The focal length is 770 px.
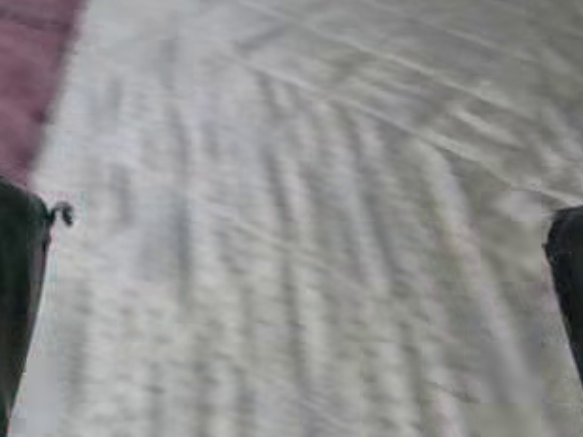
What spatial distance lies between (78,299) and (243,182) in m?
0.167

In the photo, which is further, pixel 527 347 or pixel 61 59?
pixel 61 59

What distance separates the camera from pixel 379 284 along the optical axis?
1.779 ft

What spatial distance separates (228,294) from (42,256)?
16.88 inches

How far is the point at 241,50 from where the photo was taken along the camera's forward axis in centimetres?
75.3

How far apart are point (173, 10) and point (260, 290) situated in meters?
0.396

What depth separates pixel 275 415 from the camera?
0.460 m

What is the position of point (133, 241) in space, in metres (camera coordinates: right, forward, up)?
(-0.114, 0.549, -0.017)

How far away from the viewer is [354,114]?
68.9 cm

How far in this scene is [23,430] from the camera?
0.432 meters

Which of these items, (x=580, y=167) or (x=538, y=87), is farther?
(x=538, y=87)

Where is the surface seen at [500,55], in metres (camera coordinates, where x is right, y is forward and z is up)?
(0.212, 0.791, 0.166)

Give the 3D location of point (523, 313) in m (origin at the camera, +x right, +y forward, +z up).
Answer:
(0.157, 0.537, -0.064)

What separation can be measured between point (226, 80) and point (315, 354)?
0.315 meters

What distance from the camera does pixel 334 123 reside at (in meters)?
0.676

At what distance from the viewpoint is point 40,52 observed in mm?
694

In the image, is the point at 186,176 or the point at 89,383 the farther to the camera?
the point at 186,176

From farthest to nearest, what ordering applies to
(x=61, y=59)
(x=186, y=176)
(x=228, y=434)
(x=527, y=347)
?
(x=61, y=59), (x=186, y=176), (x=527, y=347), (x=228, y=434)

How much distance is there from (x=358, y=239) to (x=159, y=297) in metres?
0.155

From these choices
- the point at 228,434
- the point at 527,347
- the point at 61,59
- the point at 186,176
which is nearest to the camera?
the point at 228,434

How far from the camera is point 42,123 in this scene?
2.053 feet

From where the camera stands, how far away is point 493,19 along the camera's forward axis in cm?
84.5

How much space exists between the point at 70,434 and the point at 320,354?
16.0 cm
